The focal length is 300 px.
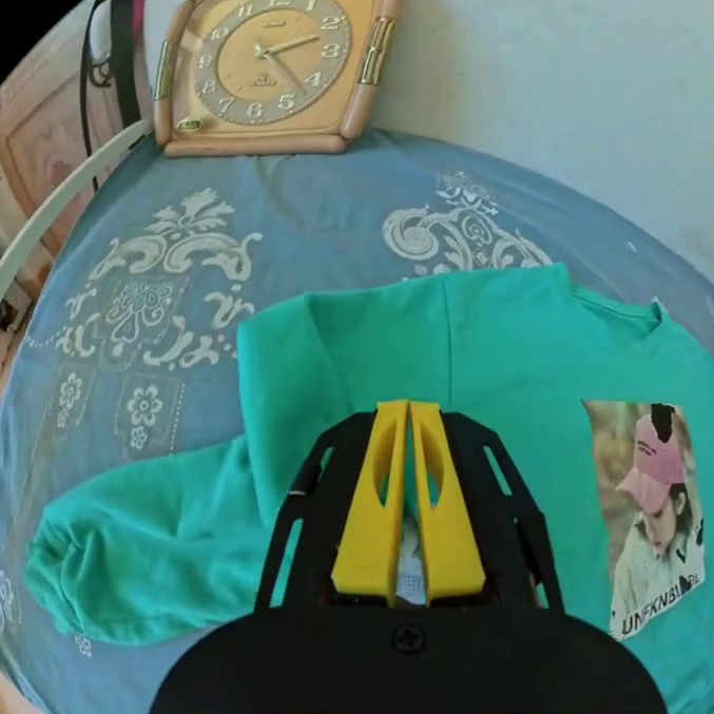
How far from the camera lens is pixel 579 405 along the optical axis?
0.264 meters

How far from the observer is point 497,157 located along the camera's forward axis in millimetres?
543

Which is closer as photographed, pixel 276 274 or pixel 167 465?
pixel 167 465

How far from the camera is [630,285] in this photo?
0.393 metres

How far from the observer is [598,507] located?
8.10 inches

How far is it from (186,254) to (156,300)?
7.2 cm

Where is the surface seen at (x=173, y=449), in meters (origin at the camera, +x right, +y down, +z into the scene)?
(-0.167, 0.073, 0.233)

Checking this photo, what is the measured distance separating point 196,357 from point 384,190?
13.60 inches

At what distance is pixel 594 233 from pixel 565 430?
463 millimetres

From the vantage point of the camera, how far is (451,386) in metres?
0.262

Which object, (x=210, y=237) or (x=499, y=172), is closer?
(x=210, y=237)

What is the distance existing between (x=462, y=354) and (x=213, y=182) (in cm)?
46.4

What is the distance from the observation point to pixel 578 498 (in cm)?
21.2

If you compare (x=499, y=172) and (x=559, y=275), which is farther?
(x=499, y=172)

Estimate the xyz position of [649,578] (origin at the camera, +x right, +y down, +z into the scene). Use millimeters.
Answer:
(327, 237, 157)

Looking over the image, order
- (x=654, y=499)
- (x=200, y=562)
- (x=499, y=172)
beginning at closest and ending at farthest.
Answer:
(x=200, y=562) < (x=654, y=499) < (x=499, y=172)

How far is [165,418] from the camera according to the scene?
24.6 cm

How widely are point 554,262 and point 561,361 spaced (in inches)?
7.53

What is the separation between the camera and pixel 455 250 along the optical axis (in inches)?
14.47

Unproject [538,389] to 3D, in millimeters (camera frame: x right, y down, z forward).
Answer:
(187, 28, 269)

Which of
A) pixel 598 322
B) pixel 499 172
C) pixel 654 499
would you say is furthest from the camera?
pixel 499 172

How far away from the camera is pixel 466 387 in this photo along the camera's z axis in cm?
26.3

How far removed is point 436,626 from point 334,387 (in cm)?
17.8
